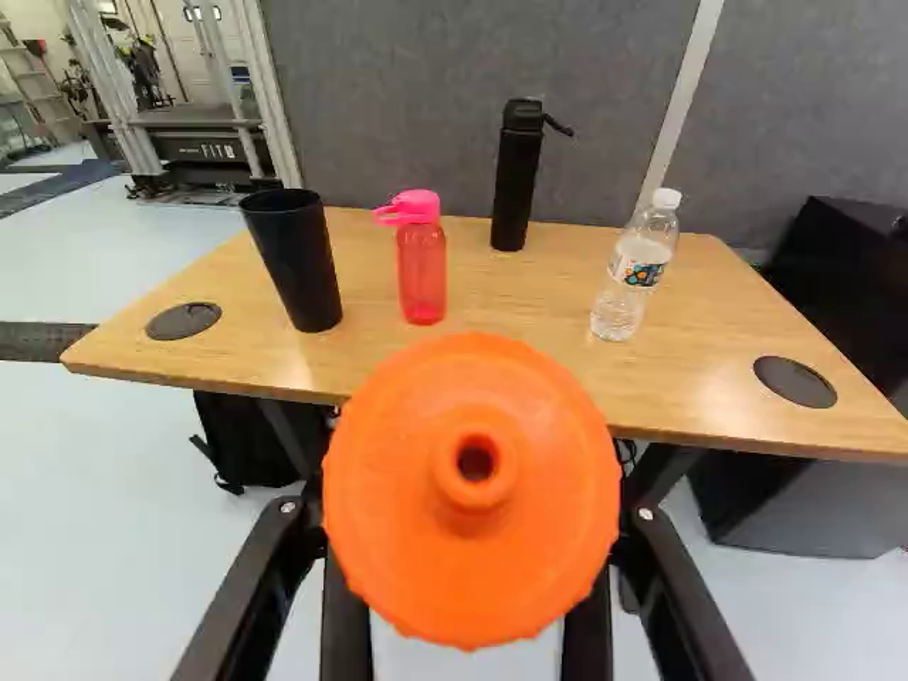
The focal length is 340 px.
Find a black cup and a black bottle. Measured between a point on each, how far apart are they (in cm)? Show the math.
Black cup: at (294, 261), depth ≈ 39.6 cm
Black bottle: at (515, 176), depth ≈ 59.4 cm
Difference across the image ≈ 35.3 cm
Depth difference = 59.4 − 39.6 = 19.8 cm
Total distance = √(difference across the image² + depth difference²) = √(35.3² + 19.8²) = 40.5 cm
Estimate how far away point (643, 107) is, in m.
0.672
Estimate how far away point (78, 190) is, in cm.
309.5
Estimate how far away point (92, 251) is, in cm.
212.8
